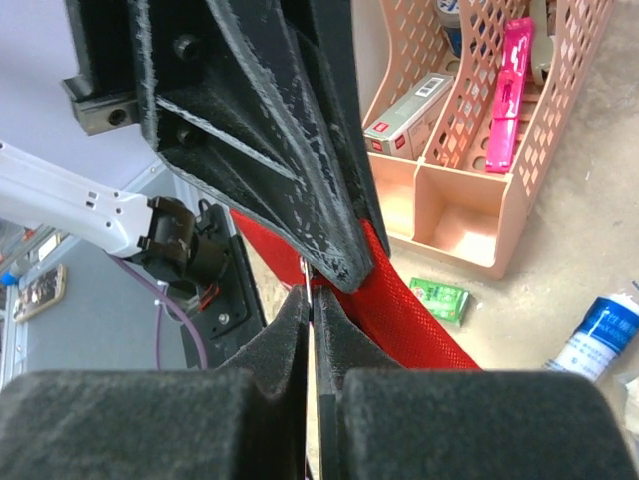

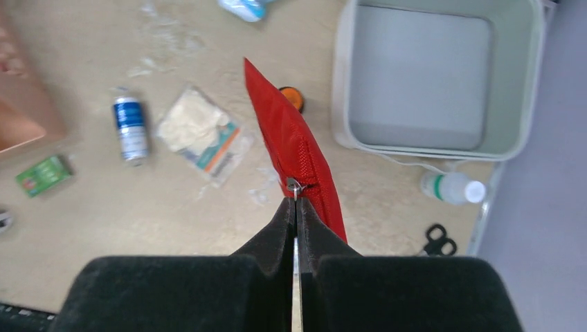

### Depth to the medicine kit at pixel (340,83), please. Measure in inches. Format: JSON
{"answer_in": 15.5}

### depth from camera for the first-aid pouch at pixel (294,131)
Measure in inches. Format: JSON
{"answer_in": 5.8}

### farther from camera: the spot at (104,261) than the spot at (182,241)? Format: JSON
{"answer": false}

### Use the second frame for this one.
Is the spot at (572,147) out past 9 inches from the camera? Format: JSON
{"answer": true}

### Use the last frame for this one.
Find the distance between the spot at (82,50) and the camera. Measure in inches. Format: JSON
{"answer_in": 16.2}

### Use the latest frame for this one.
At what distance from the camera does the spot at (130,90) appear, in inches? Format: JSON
{"answer_in": 16.6}

